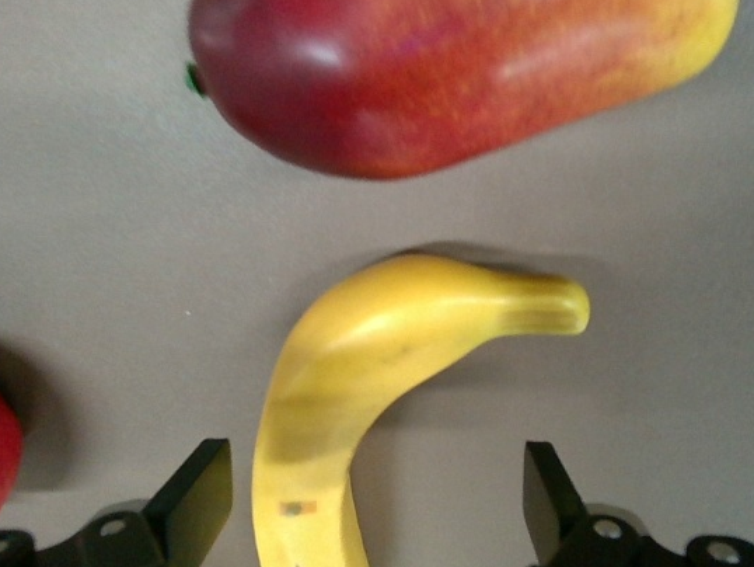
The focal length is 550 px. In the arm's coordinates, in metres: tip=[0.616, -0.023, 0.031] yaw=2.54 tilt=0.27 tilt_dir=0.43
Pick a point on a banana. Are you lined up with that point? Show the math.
Banana: pixel (337, 418)
Going straight down, the gripper lands at: (396, 406)
Gap right in the picture ≈ -0.011 m
Gap up in the picture ≈ 0.019 m (as if seen from straight overhead; perspective puts the point's pixel below the landing spot)
Picture right, in the arm's axes = (cos(yaw), sin(yaw)) = (cos(2.54), sin(2.54)) = (-0.824, 0.566)
Picture up, in the arm's axes = (-sin(yaw), cos(yaw)) = (-0.566, -0.824)
Move = gap right × picture right + gap up × picture up = -0.011 × (-0.824, 0.566) + 0.019 × (-0.566, -0.824) = (-0.002, -0.022) m
Target = tip + move = (0.616, -0.023) + (-0.002, -0.022) = (0.614, -0.045) m
Length of the move = √((-0.002)² + (-0.022)²) = 0.022 m
Lined up (within 0.02 m)? 0.022 ≥ 0.02, so no
